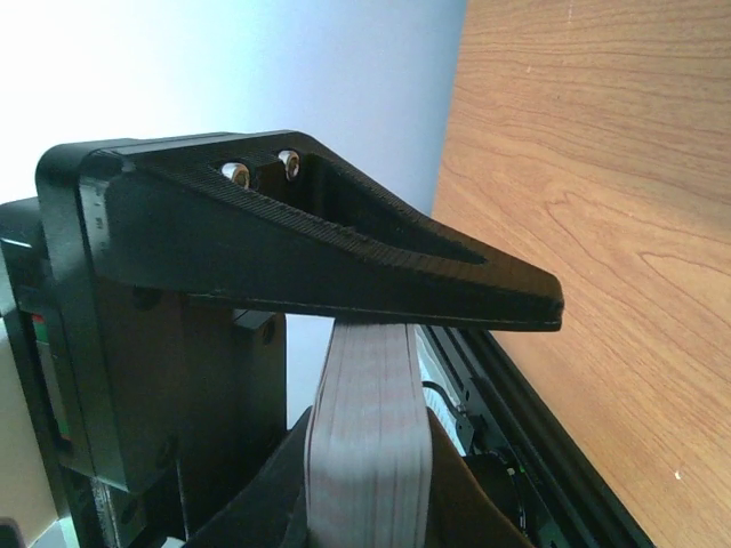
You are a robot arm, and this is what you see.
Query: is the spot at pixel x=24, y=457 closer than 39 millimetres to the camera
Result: no
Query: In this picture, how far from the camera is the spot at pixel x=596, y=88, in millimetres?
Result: 245 millimetres
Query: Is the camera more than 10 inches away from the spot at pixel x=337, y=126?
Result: yes
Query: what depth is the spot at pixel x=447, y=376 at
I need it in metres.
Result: 0.448 metres
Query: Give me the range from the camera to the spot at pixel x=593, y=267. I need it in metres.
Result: 0.251 metres
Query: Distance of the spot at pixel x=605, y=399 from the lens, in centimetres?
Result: 24.3 centimetres
